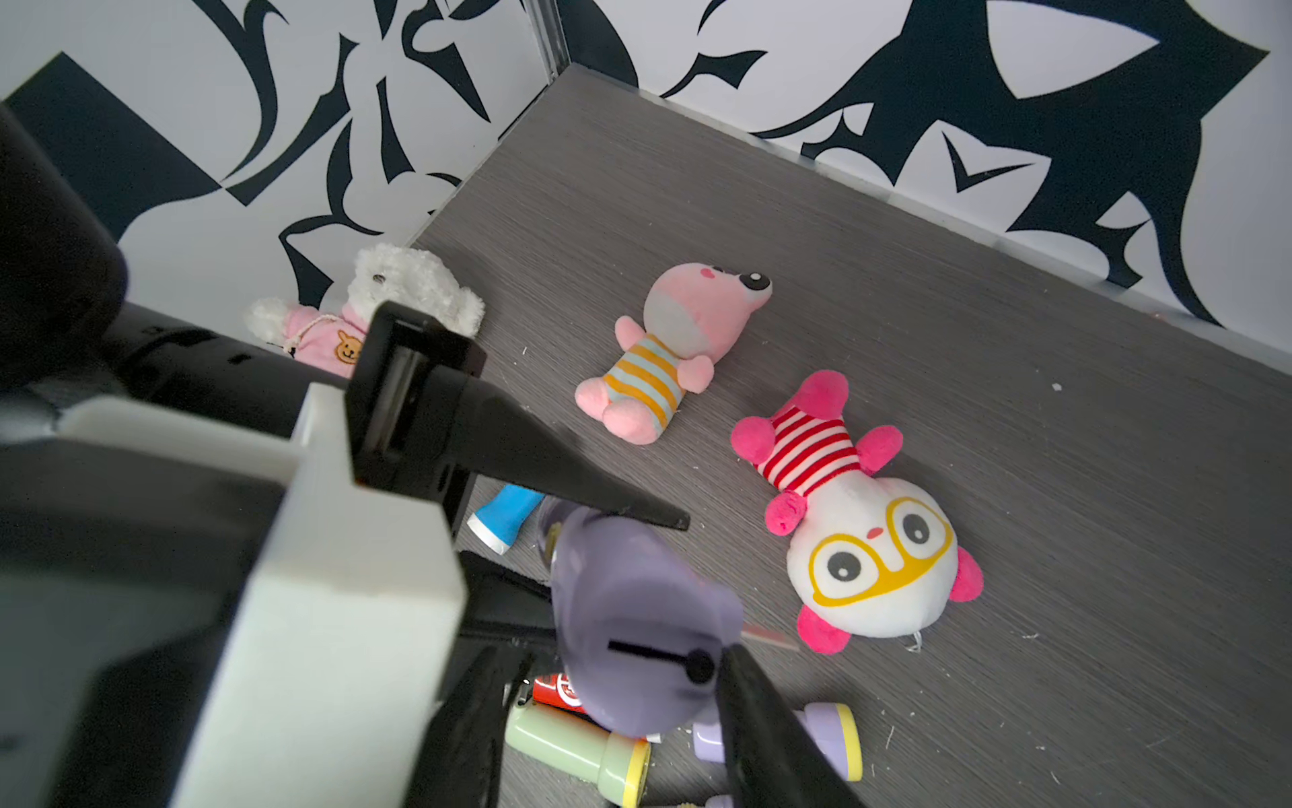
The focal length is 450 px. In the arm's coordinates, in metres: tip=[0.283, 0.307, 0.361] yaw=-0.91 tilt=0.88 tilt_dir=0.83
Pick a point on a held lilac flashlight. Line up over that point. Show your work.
Held lilac flashlight: at (629, 615)
Spot straight below the gripper: (625, 666)
Gap right in the picture ≈ 0.001 m
Gap up in the picture ≈ 0.009 m
Picture right, in the arm's axes = (cos(yaw), sin(yaw)) = (cos(-0.91), sin(-0.91)) = (0.614, -0.790)
Picture up, in the arm's axes = (-sin(yaw), cos(yaw)) = (0.790, 0.614)
Move = gap right × picture right + gap up × picture up = 0.001 × (0.614, -0.790) + 0.009 × (0.790, 0.614) = (0.008, 0.005) m
Target = tip + move = (0.283, 0.307) + (0.008, 0.005) = (0.291, 0.312) m
Length of the move = √(0.008² + 0.005²) = 0.009 m
Lined up before the move (within 0.02 m)? 0.009 < 0.02, so yes
